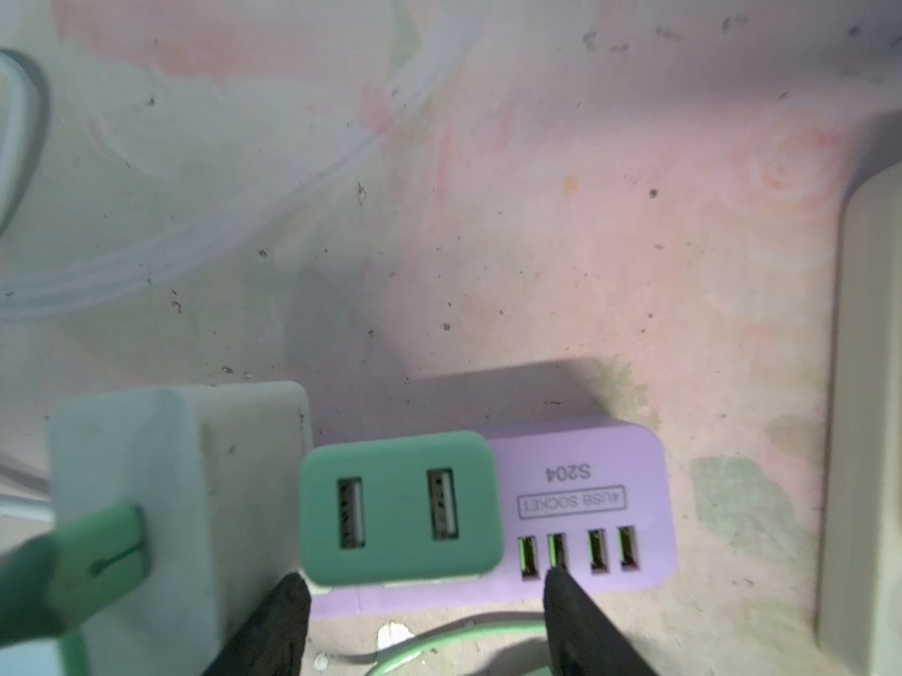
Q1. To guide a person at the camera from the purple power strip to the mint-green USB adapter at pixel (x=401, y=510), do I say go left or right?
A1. left

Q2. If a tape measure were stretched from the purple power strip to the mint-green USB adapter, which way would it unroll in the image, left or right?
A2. left

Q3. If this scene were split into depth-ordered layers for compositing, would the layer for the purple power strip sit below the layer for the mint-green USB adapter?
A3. yes

